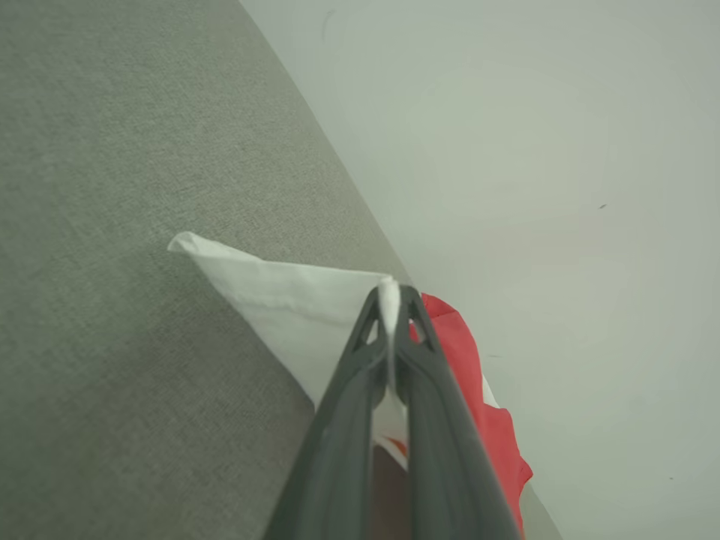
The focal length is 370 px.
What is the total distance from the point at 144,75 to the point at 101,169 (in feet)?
0.225

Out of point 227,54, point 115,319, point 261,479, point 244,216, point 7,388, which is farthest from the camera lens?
point 227,54

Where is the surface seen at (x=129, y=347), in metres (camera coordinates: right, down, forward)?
(-0.084, 0.028, 0.139)

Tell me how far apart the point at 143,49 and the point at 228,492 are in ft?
0.724

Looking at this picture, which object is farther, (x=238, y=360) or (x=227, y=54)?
(x=227, y=54)

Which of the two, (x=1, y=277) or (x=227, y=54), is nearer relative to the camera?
(x=1, y=277)

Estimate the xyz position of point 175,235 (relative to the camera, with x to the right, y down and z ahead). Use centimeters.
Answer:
(-8.2, -1.6, 16.9)

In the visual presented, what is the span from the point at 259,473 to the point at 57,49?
202 mm

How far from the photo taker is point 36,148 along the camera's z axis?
13.6 centimetres

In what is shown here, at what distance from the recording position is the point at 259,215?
22.0cm

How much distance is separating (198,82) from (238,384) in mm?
177

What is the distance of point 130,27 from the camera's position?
7.66 inches

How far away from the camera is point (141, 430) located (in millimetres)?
133

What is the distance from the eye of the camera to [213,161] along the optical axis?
0.670 ft

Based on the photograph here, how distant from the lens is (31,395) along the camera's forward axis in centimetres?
11.4

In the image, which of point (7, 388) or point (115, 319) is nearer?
point (7, 388)

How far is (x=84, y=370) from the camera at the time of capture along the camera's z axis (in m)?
0.126

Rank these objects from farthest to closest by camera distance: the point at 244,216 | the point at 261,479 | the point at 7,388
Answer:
the point at 244,216, the point at 261,479, the point at 7,388

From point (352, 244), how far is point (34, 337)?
0.210 metres

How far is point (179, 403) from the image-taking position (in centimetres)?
14.5

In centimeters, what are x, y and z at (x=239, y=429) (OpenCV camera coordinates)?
(-5.1, 6.7, 15.9)

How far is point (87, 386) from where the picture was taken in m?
0.125

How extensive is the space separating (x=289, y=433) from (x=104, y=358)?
0.086 metres
